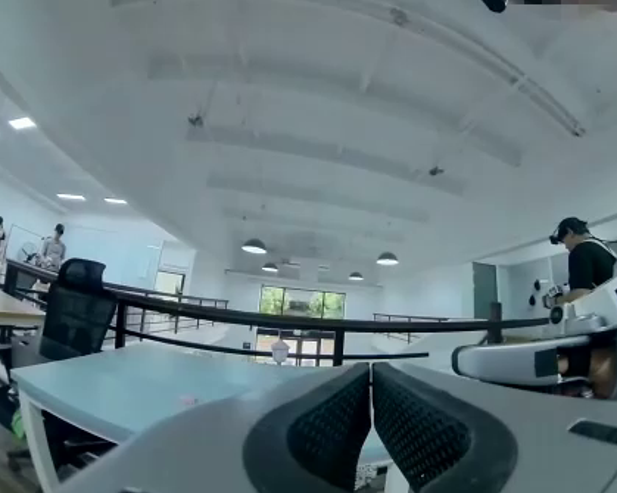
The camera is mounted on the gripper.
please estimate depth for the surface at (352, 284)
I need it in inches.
269.8in
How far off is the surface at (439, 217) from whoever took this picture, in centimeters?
467.8cm
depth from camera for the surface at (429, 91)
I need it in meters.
2.022m
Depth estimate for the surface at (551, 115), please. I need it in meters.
1.316m
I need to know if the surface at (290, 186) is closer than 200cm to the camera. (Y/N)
N
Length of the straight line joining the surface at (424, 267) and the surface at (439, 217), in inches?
54.3in
